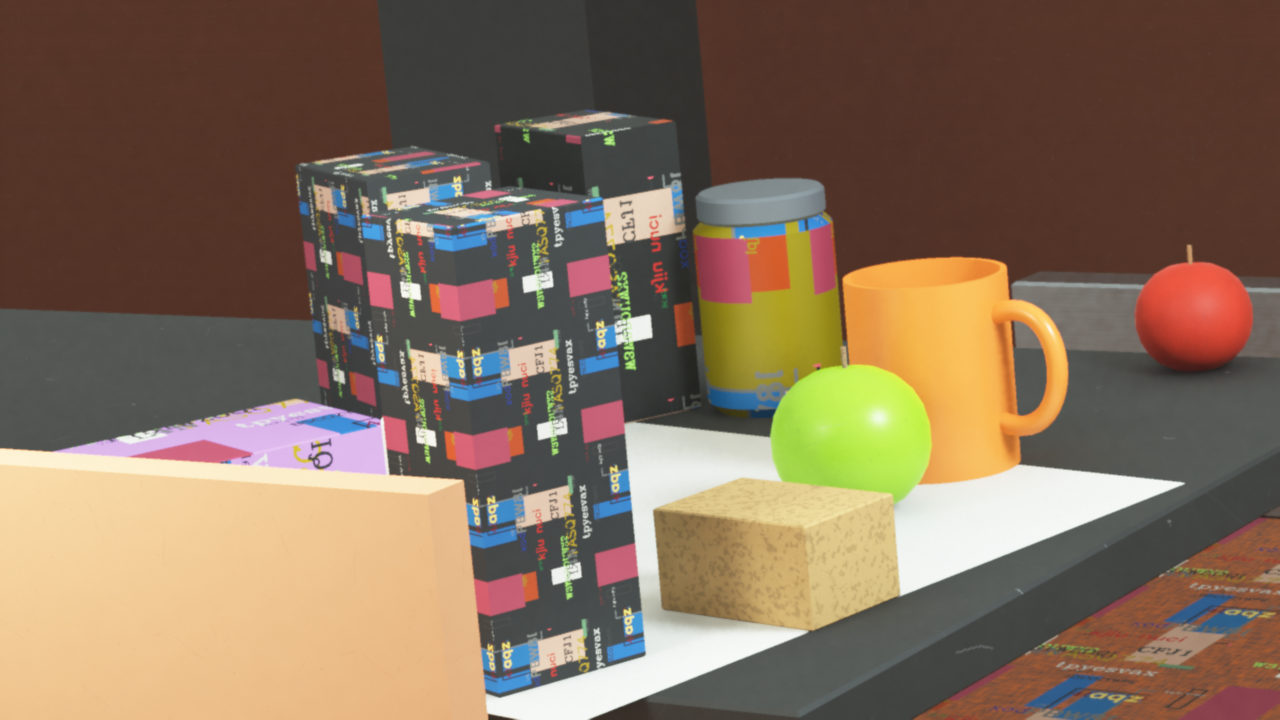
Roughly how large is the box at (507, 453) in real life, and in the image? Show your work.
Real size ~ 20.6 cm
Opposite edges: (480, 192), (533, 688)
Size in pixels = sqrt((533 - 480)**2 + (688 - 192)**2) = 499 px
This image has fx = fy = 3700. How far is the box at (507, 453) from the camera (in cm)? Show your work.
Distance = focal length * real size / size in pixels = 3700 * 20.6 / 499 = 152.7 cm
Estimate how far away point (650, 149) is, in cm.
198.8
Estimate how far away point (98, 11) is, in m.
5.657
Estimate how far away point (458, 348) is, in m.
1.483
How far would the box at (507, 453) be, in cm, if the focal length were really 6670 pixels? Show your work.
Distance = focal length * real size / size in pixels = 6670 * 20.6 / 499 = 275.4 cm
